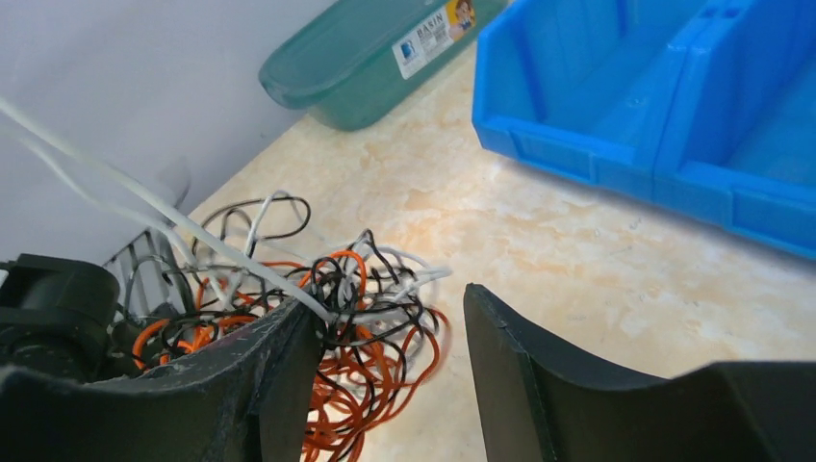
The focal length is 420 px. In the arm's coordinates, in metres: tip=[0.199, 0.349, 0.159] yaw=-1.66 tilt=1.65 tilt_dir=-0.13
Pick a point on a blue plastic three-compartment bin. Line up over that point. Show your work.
Blue plastic three-compartment bin: pixel (675, 130)
Where the gripper would land: (502, 430)
Error right in the image ~ 0.140 m
Error up in the image ~ 0.110 m
Image right, in the arm's axes = (cos(yaw), sin(yaw)) = (cos(-1.66), sin(-1.66)) = (-0.089, -0.996)
Image up, in the arm's axes = (-sin(yaw), cos(yaw)) = (0.996, -0.089)
Move = error right * image right + error up * image up = 0.140 * (-0.089, -0.996) + 0.110 * (0.996, -0.089) = (0.097, -0.149) m
Goal = tip + move = (0.199, 0.349) + (0.097, -0.149) = (0.296, 0.200) m
Distance to move = sqrt(0.097**2 + (-0.149)**2) = 0.178 m
Lined up already (within 0.02 m)? 0.178 >= 0.02, so no
